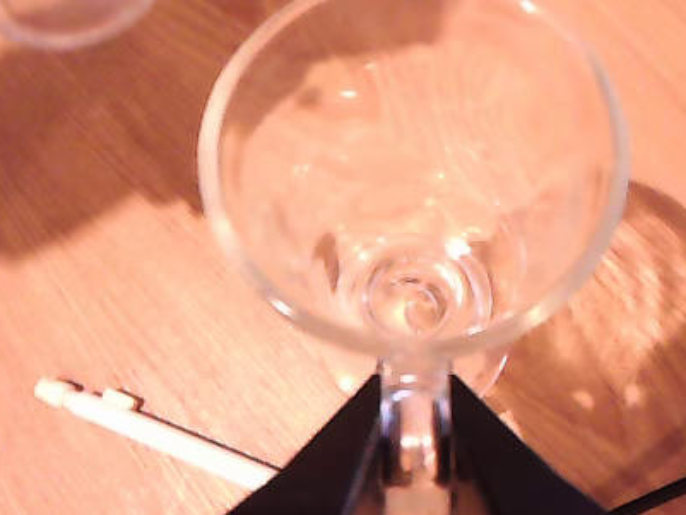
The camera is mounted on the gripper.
(1) I'm trying to tell which is farther from the camera, the point at (635, 21) or the point at (449, 447).
Solution: the point at (635, 21)
(2) Is the pen at (159, 430) nearer than 10 centimetres to the camera or not?
Solution: nope
(3) If I'm looking through this camera, how far away is the point at (387, 404) (centimeters)?
Solution: approx. 11.6 centimetres
(4) What distance separates the point at (125, 228) from the pen at (159, 430) (centimeters)?
Solution: approx. 7.1 centimetres
(5) From this vantage point, how far off is the point at (183, 252) (centimeters)?
Solution: approx. 27.1 centimetres
